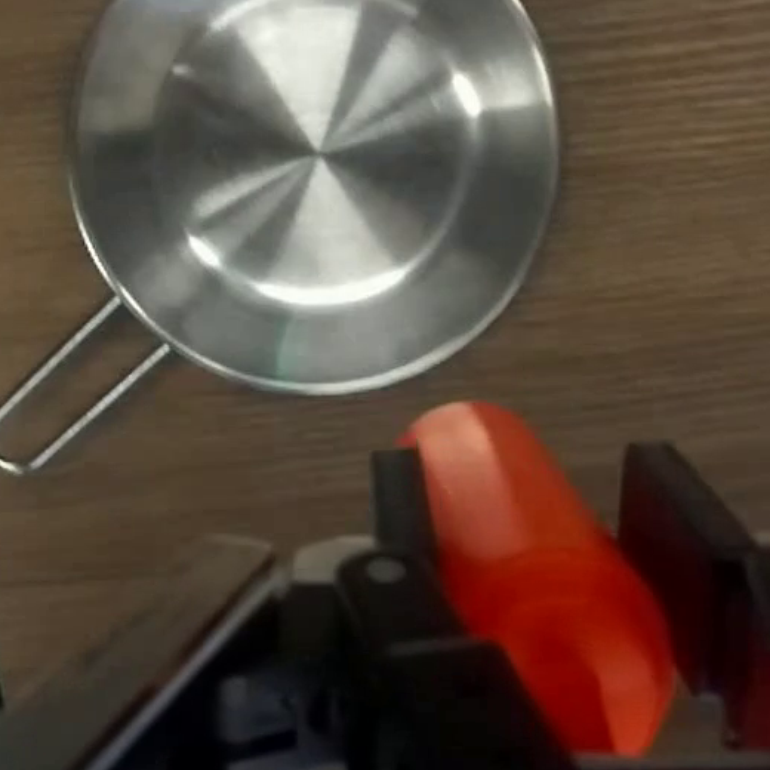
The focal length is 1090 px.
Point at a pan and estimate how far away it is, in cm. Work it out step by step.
Position in the image: (316, 156)
Edge pixels: (68, 152), (523, 278)
Apparent size = √((523 − 68)² + (278 − 152)²) = 472 px
True size ≈ 13.5 cm
Depth = focal length × true size / apparent size = 1090 × 13.5 / 472 = 31.2 cm
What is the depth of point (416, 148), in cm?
32.4
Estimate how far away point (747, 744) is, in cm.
9.1
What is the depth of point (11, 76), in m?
0.33
